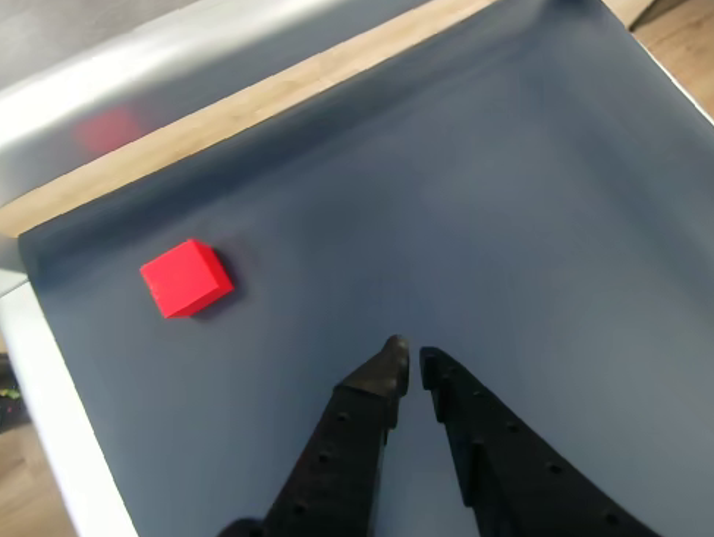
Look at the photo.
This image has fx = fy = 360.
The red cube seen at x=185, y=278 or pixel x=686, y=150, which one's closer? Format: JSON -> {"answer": "red cube seen at x=185, y=278"}
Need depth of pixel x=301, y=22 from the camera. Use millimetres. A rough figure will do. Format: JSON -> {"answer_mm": 156}
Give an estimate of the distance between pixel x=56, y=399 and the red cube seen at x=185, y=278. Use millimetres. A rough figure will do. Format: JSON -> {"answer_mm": 103}
